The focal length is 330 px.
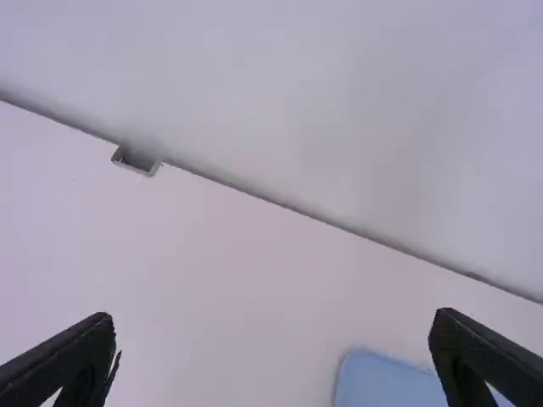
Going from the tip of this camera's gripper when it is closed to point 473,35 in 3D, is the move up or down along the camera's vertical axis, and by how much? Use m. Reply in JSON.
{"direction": "up", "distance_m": 0.174}

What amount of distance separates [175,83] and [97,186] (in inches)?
7.17

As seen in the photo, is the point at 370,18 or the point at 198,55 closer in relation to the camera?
the point at 370,18

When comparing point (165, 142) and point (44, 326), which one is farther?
point (165, 142)

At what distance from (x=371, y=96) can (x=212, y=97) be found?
182 mm

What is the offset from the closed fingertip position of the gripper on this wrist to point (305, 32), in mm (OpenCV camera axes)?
(29, -194, 206)

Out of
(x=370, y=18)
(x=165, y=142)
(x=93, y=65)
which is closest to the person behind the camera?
(x=370, y=18)

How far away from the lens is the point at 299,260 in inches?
18.88

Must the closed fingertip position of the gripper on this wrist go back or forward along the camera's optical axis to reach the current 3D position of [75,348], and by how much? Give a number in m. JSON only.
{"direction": "back", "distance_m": 0.019}

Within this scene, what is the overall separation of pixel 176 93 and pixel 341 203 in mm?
276

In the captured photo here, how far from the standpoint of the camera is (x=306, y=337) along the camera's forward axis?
1.417 ft

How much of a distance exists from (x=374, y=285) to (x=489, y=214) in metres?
0.182

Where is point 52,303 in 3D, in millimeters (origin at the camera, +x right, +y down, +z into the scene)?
(-253, 110, 377)

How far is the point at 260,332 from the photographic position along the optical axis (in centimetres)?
42.1

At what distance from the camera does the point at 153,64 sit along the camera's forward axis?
0.377m

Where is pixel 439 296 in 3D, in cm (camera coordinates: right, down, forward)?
(25.9, 13.8, 51.1)

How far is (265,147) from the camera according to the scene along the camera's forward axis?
1.449 feet

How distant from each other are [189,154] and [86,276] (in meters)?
0.216

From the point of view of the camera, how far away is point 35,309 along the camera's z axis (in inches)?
14.57

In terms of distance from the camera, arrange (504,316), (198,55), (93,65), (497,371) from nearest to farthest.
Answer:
(497,371) → (198,55) → (93,65) → (504,316)

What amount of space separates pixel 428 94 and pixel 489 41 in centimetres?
6.4

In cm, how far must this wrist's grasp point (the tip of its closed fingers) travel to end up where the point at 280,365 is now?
35.3

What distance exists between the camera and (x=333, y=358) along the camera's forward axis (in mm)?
428

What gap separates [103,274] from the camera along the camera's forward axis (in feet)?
1.330

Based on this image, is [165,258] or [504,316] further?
[504,316]

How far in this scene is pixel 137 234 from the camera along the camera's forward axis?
43.8 centimetres

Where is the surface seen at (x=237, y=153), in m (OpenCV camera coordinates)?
(-0.048, -0.076, 0.467)
